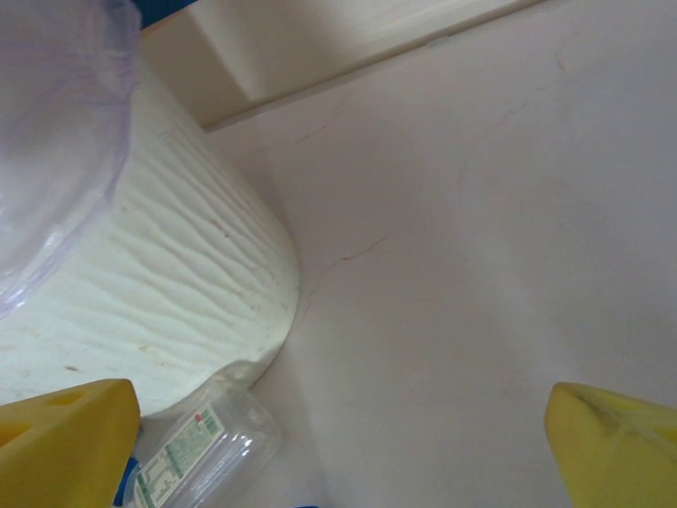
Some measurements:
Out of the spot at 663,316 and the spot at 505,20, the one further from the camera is the spot at 505,20.
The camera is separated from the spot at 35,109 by 15.1 centimeters.
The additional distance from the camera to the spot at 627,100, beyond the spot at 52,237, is 14.8 centimeters.
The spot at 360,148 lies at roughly 41.9 centimeters from the camera.
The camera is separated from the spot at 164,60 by 50.1 centimeters.
